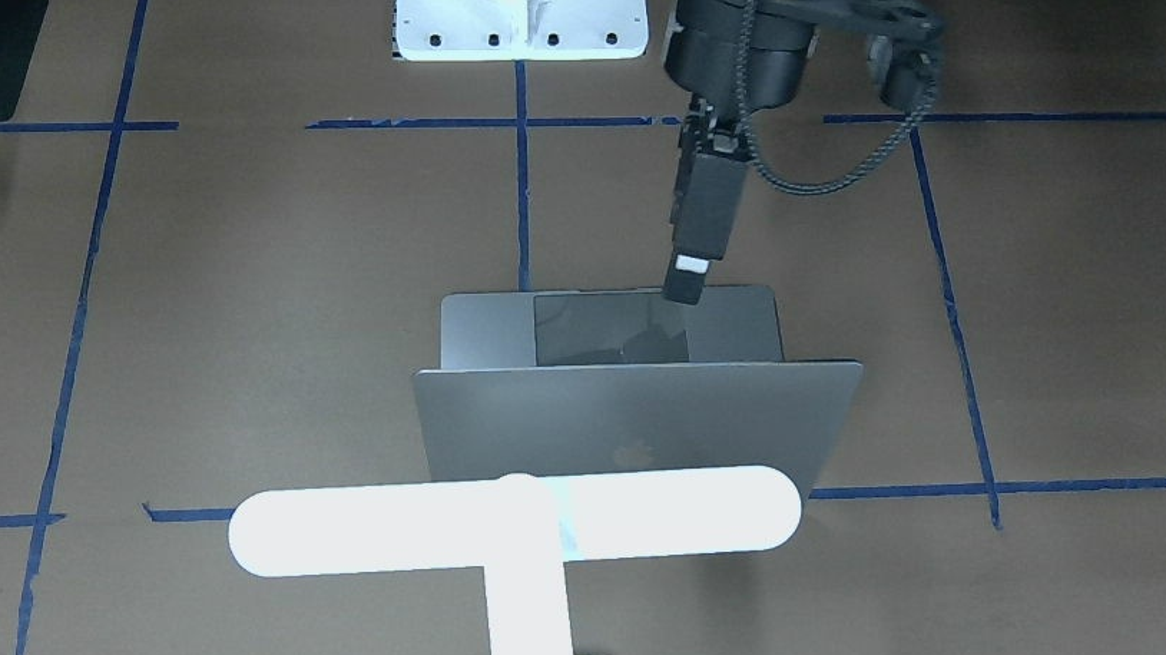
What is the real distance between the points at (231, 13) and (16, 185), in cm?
27.8
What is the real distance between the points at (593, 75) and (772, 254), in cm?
27.0
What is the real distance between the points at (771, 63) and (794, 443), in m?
0.33
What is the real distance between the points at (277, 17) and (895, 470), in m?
0.77
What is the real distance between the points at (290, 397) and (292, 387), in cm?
1.1
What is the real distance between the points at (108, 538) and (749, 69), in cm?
63.5
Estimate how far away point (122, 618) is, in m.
0.78
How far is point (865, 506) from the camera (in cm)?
84.7
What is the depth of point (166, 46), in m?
1.01
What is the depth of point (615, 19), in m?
1.04
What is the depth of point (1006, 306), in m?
0.93
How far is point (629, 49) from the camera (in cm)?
103.0
